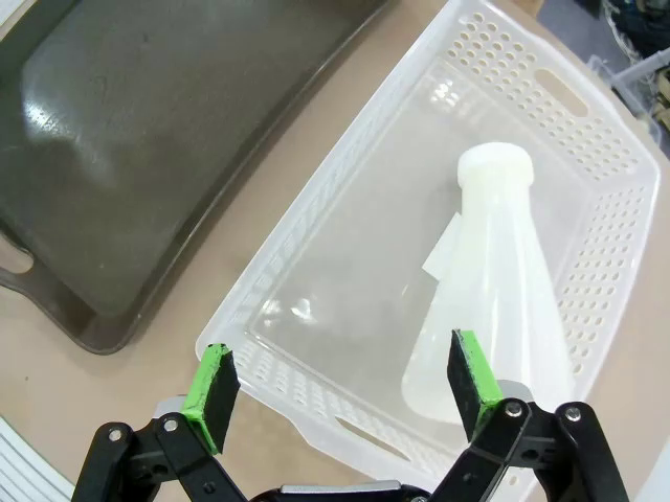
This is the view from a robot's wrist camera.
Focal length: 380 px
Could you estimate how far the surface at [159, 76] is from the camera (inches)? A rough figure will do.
10 inches.

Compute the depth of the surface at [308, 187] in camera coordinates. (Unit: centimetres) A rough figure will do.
18 centimetres.

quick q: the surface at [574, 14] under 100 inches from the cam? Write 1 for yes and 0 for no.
1

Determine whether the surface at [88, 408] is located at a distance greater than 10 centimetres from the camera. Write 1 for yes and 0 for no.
1

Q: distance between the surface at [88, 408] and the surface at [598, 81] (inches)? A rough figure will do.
22 inches.

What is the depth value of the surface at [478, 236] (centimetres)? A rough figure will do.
21 centimetres.

